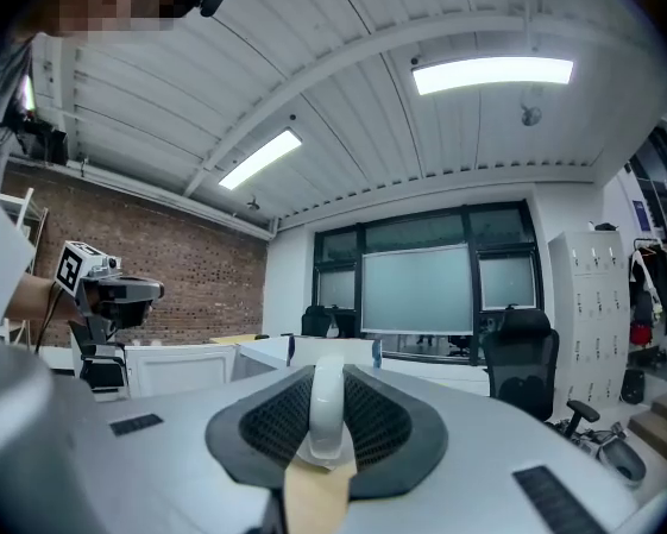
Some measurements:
Distance of the point at (x=207, y=326) from the lens? Give it in m. Reply in plain English. -> 2.61 m or so.
Let me check the distance from the point at (x=430, y=149) to the point at (x=253, y=226). Give it in m. Reply in plain English. -> It comes to 3.06 m.
Compute the depth of the point at (x=354, y=159) in camera coordinates. Give it in m. Reply in plain English. -> Roughly 2.09 m from the viewpoint.
is the point at (x=295, y=330) behind the point at (x=430, y=149) depth-wise
Write 1 for yes and 0 for no. -> 1
